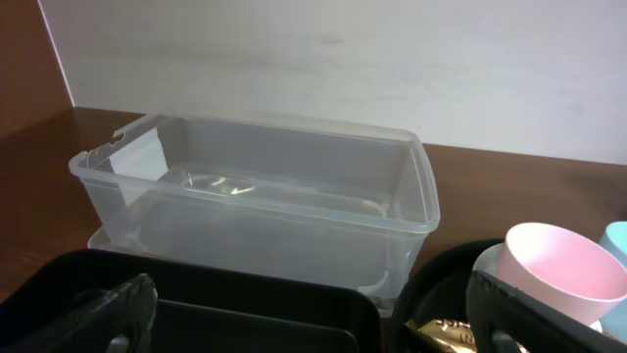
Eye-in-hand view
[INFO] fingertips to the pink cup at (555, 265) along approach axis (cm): 14
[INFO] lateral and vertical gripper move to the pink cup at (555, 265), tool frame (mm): 206 to the right, 113 down
